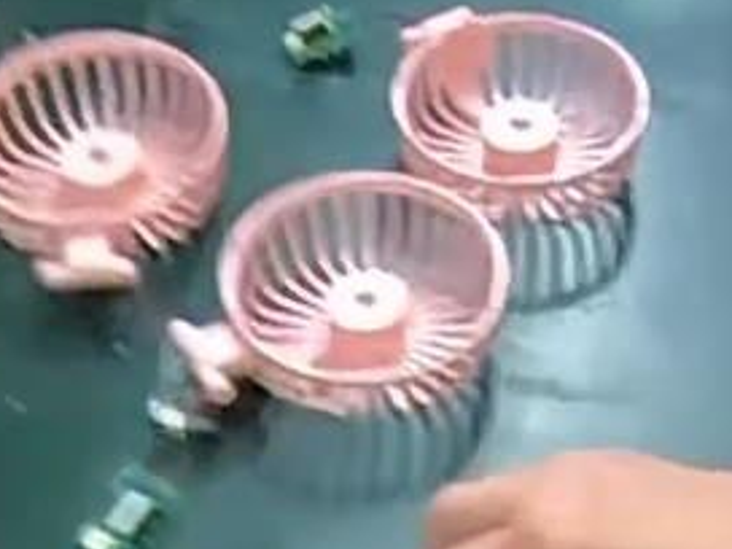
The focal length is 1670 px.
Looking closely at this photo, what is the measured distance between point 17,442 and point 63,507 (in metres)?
0.035

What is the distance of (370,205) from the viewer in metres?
0.566

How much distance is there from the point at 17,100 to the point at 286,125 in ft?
0.447

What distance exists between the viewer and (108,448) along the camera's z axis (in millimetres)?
528

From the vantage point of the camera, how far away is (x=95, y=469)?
0.520 m

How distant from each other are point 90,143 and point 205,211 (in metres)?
0.052

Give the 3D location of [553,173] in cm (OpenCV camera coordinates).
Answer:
(6.6, -3.6, 58.7)

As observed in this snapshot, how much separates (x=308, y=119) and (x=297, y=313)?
16.7 centimetres

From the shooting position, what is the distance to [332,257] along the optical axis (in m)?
0.563

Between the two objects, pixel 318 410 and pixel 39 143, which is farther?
pixel 39 143

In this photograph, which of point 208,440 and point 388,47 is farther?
point 388,47

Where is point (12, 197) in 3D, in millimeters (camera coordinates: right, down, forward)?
(-120, -26, 582)

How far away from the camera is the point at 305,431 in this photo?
20.93 inches

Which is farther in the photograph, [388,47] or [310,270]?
[388,47]

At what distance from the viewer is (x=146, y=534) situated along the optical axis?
0.496m

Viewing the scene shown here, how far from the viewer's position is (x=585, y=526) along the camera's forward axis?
15.58 inches

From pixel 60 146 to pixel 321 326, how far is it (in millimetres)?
127

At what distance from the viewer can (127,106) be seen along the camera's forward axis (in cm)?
62.2

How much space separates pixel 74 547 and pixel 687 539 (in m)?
0.196

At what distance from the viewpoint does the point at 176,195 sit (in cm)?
59.0

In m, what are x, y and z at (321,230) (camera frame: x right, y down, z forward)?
(-0.015, -0.015, 0.570)
